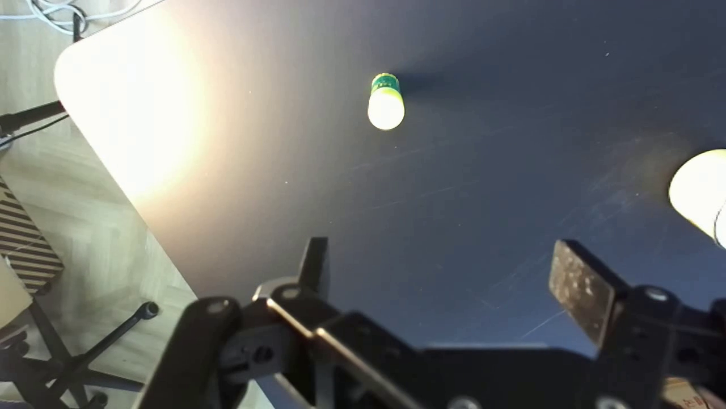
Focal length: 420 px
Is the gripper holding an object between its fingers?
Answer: No, there is no object held between the gripper's fingers.
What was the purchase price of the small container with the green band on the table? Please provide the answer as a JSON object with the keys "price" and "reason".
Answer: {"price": null, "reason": "The price of the container cannot be determined from the photo."}
Determine the distance from the surface at (351,184) to the point at (700,190).
Answer: Approx. 0.382m.
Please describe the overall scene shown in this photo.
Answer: The photo looks down on a dark tabletop with a bright reflection of light near its left corner. A small pale container with a green band stands on the table, a larger white object is partly visible at the right edge, and black gripper fingers extend in from the bottom. Beyond the table, a light wood-look floor, the base of a chair and some cables can be seen.
Camera-to-point at (700,190) range?
Answer: Approx. 0.447m.
